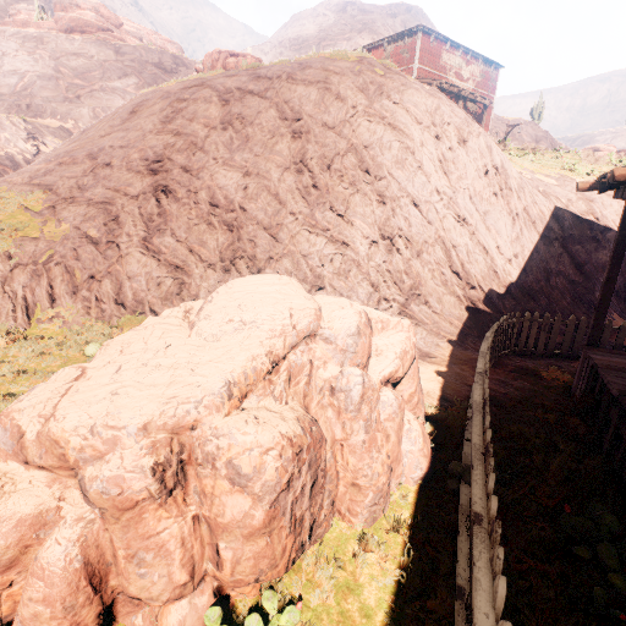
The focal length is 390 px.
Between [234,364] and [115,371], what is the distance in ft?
3.14

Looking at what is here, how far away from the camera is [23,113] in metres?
40.1

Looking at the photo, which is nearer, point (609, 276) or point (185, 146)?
point (609, 276)

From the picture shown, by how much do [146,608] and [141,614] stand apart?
1.8 inches

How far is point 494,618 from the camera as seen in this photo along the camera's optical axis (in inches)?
83.4

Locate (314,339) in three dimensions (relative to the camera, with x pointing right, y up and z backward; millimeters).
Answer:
(17, -274, -3990)

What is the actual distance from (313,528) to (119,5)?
358 ft

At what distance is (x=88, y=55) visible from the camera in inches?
1742

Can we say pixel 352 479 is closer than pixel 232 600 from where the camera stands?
No

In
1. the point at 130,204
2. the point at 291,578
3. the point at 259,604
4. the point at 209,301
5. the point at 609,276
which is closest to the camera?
the point at 259,604

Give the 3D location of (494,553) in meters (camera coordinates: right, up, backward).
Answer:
(1.14, -1.51, -2.41)

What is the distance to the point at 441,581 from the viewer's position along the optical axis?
3.11 meters

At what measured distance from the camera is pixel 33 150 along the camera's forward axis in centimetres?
3020

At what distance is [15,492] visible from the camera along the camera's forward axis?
2515mm

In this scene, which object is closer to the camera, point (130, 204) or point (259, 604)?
point (259, 604)

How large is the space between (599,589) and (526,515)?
3.14 feet

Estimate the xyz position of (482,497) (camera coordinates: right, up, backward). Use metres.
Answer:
(1.35, -1.47, -3.07)

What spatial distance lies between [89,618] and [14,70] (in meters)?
57.1

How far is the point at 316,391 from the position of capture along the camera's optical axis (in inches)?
148

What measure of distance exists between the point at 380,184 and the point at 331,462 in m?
9.55

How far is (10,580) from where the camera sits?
2.44 m

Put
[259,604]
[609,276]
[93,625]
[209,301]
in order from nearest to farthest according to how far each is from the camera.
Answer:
[93,625], [259,604], [209,301], [609,276]

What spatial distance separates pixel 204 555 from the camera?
2.76 m
